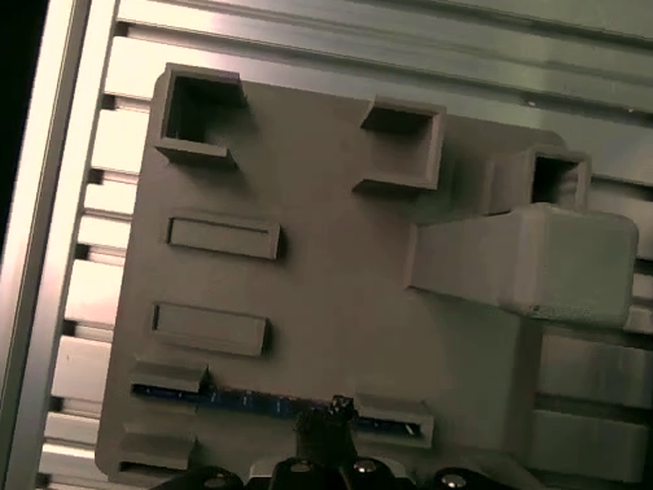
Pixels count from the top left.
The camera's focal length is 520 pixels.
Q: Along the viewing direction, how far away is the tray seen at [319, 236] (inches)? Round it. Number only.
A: 10
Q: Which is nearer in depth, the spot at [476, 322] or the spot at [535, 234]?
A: spot at [535, 234]
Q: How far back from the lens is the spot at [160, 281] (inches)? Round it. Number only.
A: 10
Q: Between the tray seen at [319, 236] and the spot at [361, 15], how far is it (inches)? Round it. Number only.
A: 5
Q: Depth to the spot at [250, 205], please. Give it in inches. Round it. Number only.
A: 10
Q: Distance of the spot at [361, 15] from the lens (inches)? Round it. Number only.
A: 11
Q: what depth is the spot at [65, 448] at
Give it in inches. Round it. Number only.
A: 10
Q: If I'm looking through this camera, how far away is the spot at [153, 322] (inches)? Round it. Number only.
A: 10
